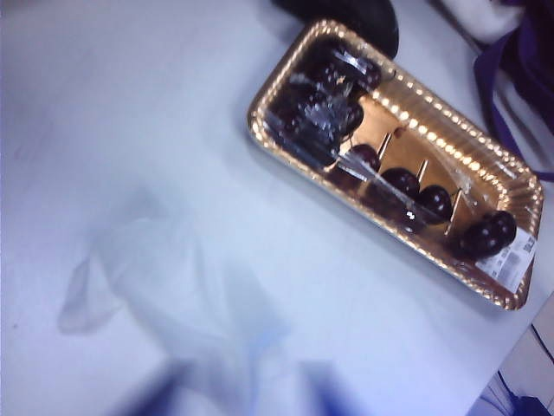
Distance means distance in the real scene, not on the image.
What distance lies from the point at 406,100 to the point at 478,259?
13.4 centimetres

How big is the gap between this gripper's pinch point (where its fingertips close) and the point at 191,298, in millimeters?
133

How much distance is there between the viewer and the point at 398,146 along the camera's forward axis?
0.31 m

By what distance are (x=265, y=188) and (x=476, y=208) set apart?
183 mm

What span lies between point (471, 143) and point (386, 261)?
129mm

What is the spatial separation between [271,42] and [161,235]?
0.17m

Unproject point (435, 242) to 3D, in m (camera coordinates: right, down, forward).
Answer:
(0.113, 0.025, 0.295)

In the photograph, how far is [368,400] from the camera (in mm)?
242

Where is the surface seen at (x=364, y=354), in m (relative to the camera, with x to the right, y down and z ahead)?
(0.051, 0.092, 0.251)

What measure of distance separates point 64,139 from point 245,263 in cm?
12.4

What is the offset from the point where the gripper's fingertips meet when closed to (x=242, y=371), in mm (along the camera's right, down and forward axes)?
(-14, 52, 125)

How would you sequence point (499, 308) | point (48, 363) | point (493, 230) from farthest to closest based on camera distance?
point (499, 308) → point (493, 230) → point (48, 363)

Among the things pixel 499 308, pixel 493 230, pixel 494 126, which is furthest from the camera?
pixel 494 126

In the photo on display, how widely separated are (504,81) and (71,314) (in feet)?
1.39

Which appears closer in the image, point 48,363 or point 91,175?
point 48,363

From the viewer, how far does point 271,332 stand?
0.762 ft

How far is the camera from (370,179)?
27.4cm

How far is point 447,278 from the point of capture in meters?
0.29

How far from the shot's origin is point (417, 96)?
31.0 cm

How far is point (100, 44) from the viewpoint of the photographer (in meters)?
0.25

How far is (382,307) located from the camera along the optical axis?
0.27 metres

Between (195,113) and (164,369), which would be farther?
(195,113)

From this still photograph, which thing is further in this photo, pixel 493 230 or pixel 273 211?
pixel 493 230

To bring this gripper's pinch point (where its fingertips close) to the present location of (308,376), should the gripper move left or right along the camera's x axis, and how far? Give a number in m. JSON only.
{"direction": "right", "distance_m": 0.024}

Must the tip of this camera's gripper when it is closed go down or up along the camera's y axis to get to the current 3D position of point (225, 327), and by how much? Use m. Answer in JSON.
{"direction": "down", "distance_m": 0.029}

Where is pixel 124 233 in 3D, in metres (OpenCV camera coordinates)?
(-0.088, 0.014, 0.218)

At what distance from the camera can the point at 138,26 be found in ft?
0.85
